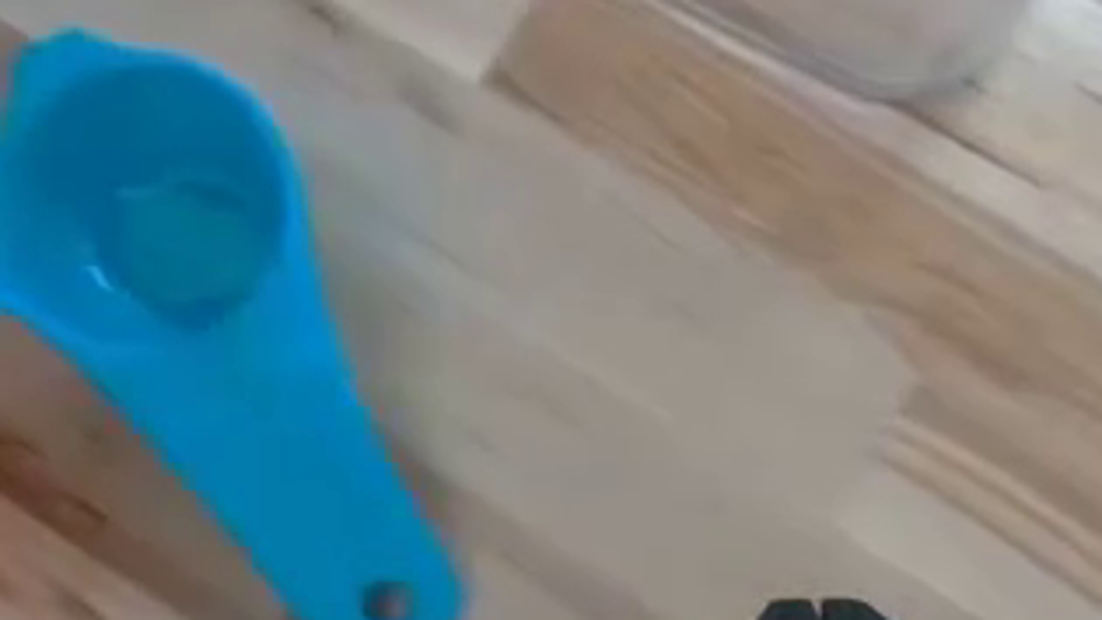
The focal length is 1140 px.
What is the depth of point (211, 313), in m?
0.23
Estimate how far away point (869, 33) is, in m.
0.26
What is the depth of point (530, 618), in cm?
23.6
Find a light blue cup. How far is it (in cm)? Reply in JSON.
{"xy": [145, 222], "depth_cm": 24.0}
